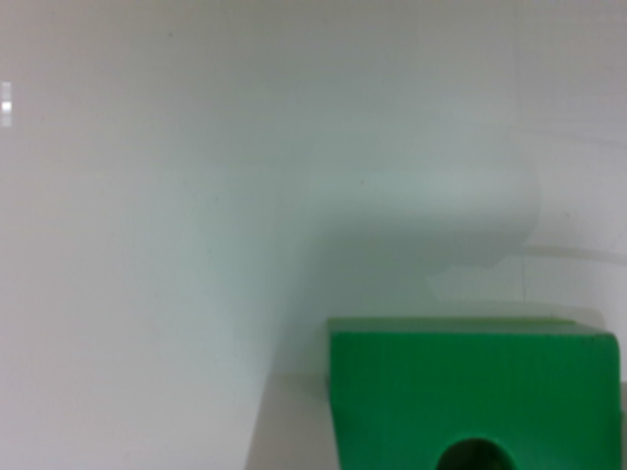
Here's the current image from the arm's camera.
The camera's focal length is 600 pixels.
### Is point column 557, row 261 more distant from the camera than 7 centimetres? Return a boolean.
True

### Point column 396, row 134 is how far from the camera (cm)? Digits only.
14.9

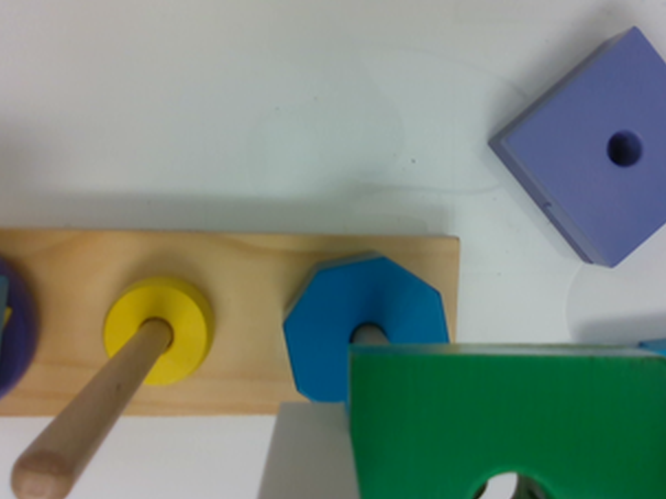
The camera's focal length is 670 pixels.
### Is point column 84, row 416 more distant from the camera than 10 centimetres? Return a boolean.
True

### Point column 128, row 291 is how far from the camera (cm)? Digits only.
29.1

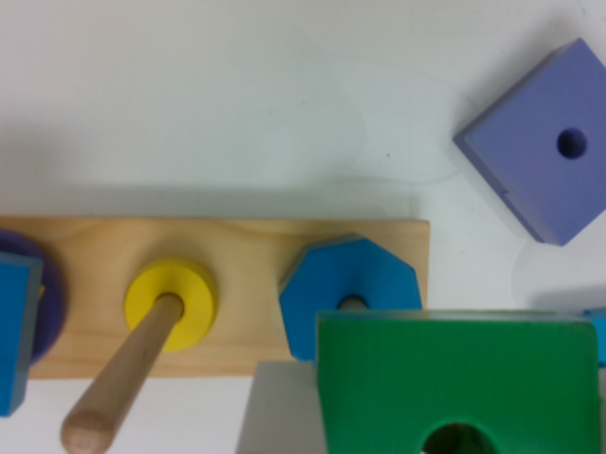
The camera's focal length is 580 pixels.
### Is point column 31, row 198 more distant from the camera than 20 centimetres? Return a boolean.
True

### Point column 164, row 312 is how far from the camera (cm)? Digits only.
26.1

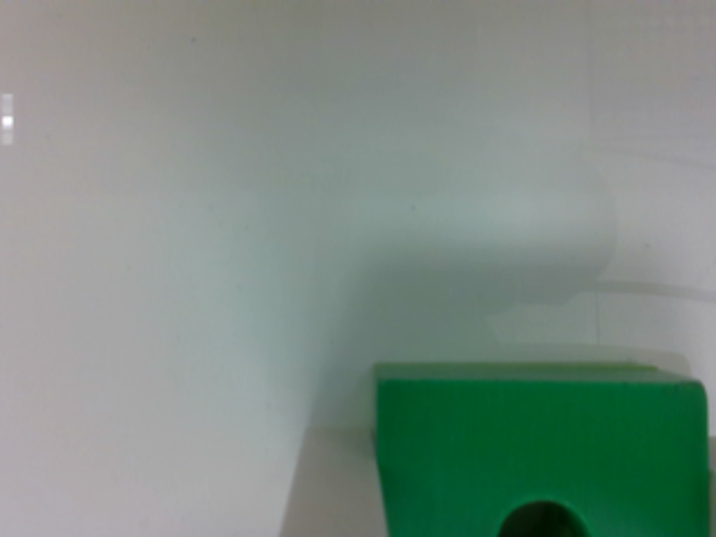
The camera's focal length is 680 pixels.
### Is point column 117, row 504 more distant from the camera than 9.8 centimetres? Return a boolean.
True

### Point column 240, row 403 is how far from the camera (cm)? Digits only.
14.9

